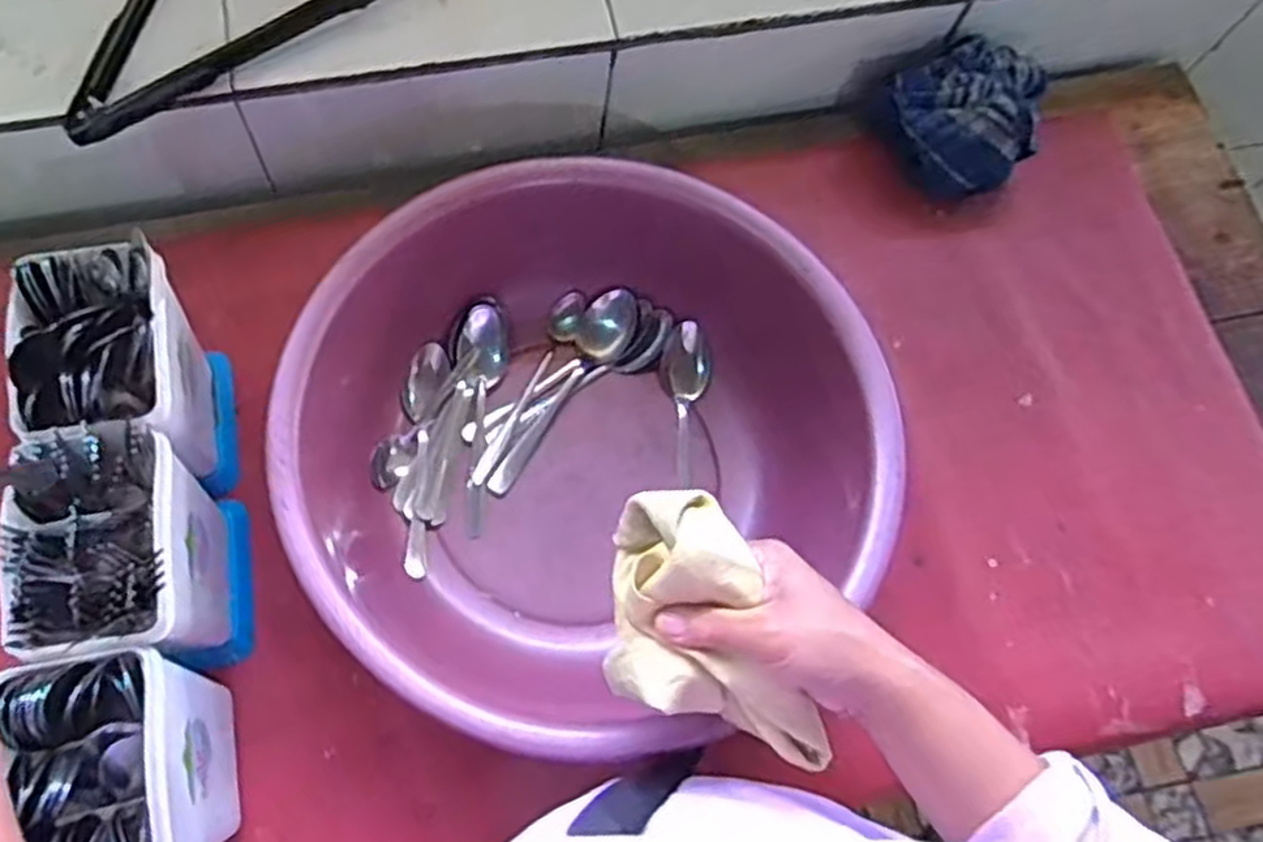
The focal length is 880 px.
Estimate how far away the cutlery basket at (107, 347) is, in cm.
59.6
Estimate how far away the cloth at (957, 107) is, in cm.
74.8
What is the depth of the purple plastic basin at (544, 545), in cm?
61.8
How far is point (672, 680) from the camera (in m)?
0.409
